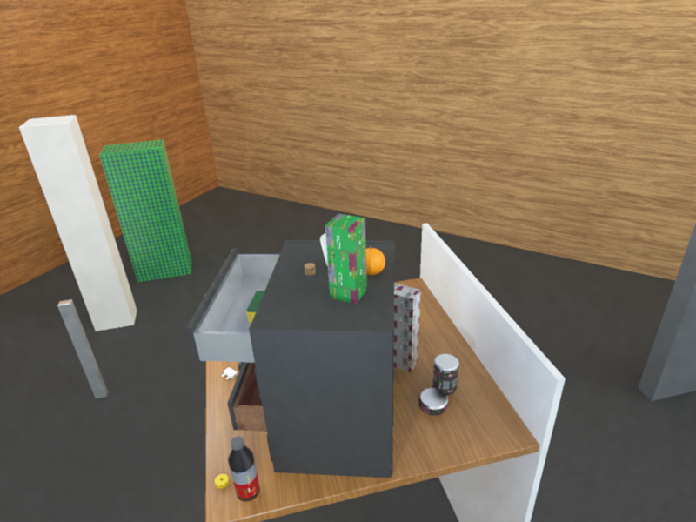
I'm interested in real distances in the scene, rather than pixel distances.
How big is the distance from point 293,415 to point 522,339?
2.141 ft

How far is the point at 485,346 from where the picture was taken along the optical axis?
5.246 feet

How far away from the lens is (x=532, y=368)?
133.4cm

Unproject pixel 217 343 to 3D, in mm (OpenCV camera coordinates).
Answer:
(-298, 188, 1135)

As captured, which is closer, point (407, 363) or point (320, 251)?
point (320, 251)

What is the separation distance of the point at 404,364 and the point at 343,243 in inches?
27.35

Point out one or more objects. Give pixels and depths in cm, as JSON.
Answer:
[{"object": "box", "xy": [346, 257], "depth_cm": 108.5}, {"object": "bottle", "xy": [243, 471], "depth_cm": 119.1}, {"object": "can", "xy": [433, 402], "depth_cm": 146.2}]

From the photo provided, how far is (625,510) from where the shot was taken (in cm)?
214.1

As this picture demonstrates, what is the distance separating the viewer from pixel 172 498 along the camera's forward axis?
227.6cm

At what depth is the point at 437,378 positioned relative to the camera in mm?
1508

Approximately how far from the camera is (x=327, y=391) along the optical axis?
1150mm

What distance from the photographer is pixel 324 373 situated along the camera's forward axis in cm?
112.3

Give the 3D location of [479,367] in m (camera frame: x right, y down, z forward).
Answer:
(0.434, 0.351, 1.631)

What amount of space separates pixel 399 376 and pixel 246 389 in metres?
0.525

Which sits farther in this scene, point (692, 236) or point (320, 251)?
point (692, 236)

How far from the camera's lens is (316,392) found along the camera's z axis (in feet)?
3.792

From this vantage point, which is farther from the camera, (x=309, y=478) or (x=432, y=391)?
(x=432, y=391)

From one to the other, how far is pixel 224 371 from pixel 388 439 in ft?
2.193
